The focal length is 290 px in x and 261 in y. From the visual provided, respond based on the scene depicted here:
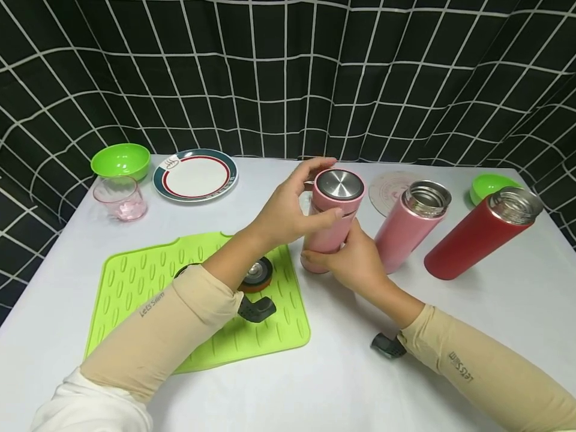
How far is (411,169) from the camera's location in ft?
2.267

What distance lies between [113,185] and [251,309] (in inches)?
15.26

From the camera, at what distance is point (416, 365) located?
1.365 feet

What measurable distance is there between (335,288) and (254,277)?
0.464 feet

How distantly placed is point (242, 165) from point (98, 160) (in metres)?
0.293

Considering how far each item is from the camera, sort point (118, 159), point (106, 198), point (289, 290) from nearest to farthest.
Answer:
point (289, 290)
point (106, 198)
point (118, 159)

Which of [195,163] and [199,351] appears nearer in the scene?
[199,351]

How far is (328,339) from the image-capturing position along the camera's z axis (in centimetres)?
43.5

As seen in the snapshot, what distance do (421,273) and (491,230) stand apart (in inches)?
6.41

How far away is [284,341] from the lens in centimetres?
42.9

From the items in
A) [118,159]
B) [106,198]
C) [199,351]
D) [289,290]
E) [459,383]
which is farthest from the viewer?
[118,159]

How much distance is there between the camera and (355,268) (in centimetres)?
39.0

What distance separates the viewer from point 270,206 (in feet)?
1.158

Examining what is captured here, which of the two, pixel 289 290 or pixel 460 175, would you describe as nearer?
pixel 289 290

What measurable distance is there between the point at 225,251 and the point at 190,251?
204 millimetres

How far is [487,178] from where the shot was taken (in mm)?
587

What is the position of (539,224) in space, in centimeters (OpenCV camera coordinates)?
(54.8, 2.0, 60.5)

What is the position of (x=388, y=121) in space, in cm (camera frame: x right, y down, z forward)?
(21.3, -22.1, 59.4)

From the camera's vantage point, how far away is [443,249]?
0.477 m

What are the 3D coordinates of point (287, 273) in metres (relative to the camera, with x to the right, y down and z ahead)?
(-0.001, 0.111, 0.501)

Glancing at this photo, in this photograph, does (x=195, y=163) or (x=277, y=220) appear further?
(x=195, y=163)

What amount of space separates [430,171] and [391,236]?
13.87 inches

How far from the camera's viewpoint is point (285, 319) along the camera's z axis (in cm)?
44.9
